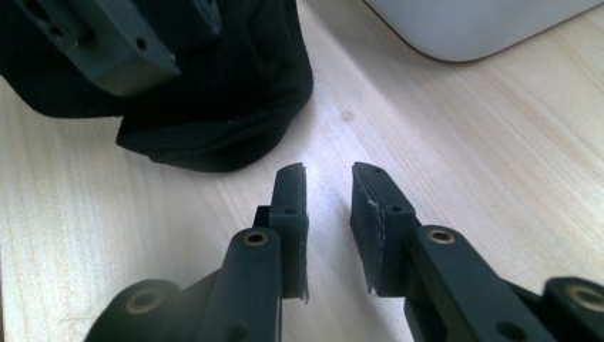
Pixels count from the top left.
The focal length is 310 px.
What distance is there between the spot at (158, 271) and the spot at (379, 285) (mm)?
About 83 millimeters.
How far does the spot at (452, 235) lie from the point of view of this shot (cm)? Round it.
7 centimeters.
